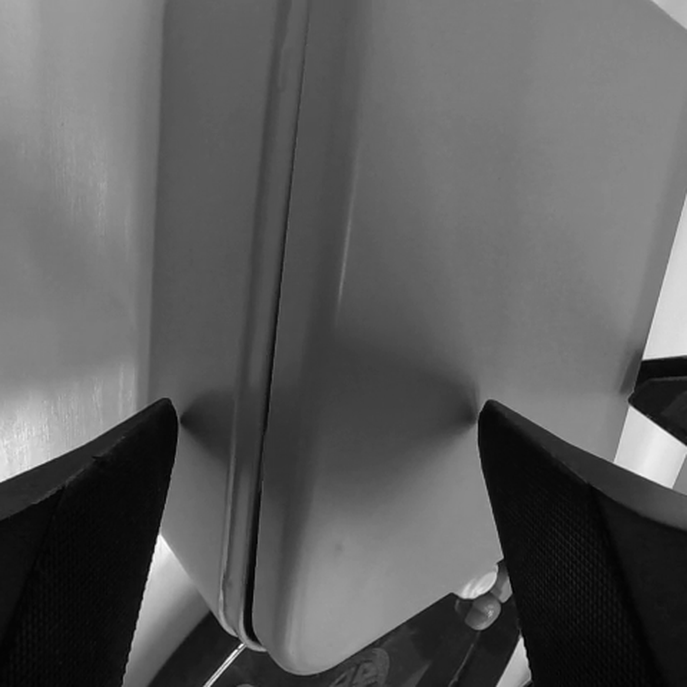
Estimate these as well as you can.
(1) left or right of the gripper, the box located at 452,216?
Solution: right
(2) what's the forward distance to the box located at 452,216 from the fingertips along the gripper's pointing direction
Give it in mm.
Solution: 16
